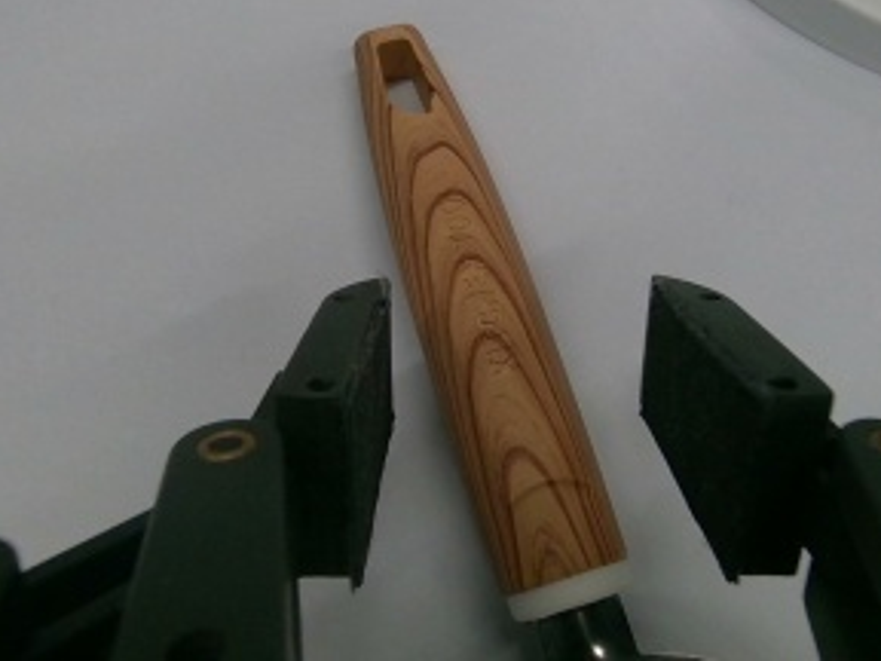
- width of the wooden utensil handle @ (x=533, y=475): 2.2 centimeters
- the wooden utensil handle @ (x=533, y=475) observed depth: 10.3 centimeters
